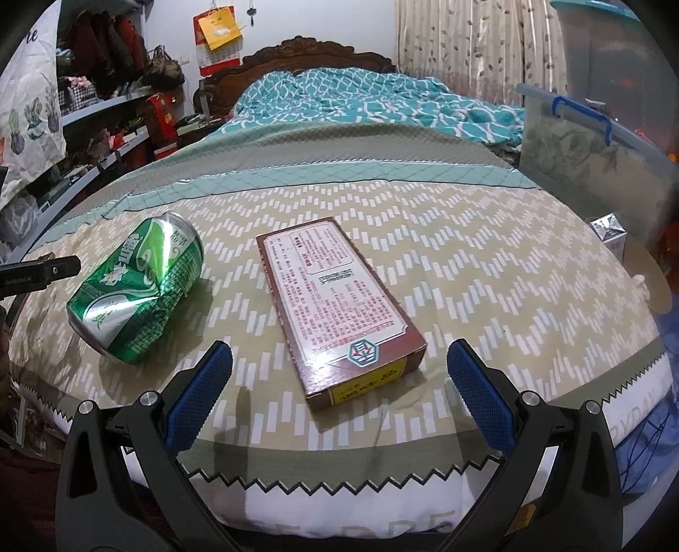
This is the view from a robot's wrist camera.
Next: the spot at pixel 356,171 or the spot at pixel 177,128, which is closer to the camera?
The spot at pixel 356,171
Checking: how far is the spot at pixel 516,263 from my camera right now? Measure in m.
Approximately 0.178 m
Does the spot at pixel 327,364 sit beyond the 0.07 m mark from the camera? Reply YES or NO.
YES
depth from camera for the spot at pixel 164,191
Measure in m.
Approximately 0.334 m
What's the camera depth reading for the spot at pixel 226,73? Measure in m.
Approximately 1.576 m
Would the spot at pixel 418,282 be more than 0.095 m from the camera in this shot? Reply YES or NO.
YES
